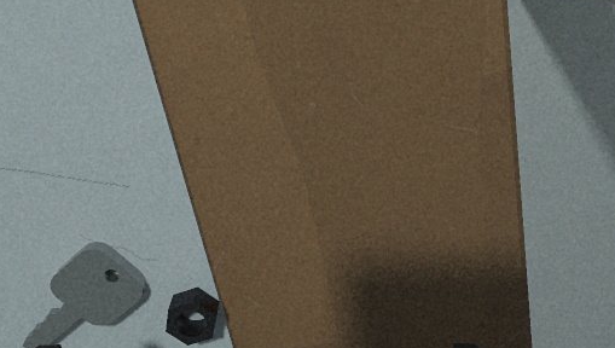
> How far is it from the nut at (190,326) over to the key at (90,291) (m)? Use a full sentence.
The vector from the nut at (190,326) to the key at (90,291) has a length of 0.029 meters.
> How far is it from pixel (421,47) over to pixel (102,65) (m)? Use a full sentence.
The vector from pixel (421,47) to pixel (102,65) has a length of 0.076 meters.
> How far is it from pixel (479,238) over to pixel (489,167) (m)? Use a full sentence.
The vector from pixel (479,238) to pixel (489,167) has a length of 0.021 meters.
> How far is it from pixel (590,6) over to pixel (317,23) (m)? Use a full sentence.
The vector from pixel (590,6) to pixel (317,23) has a length of 0.765 meters.
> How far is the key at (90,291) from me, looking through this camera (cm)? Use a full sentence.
The key at (90,291) appears at a camera distance of 15.5 centimeters.
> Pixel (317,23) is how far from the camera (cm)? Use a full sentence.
Pixel (317,23) sits 13.1 centimeters from the camera.
